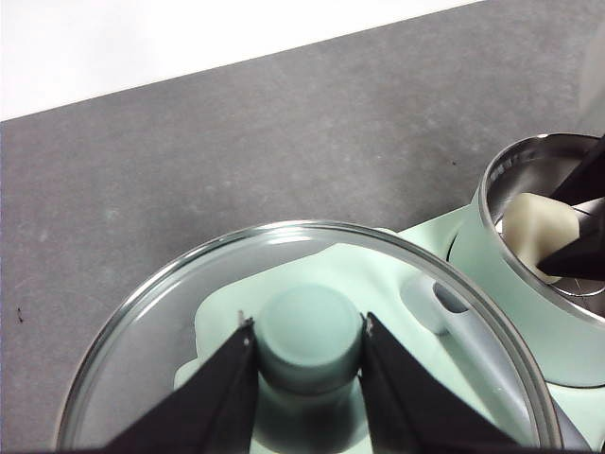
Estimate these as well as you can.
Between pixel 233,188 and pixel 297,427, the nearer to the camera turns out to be pixel 297,427.
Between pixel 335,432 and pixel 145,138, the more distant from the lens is pixel 145,138.
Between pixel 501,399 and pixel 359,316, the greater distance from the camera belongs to pixel 501,399.
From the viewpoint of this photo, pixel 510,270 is 25.3 cm away.
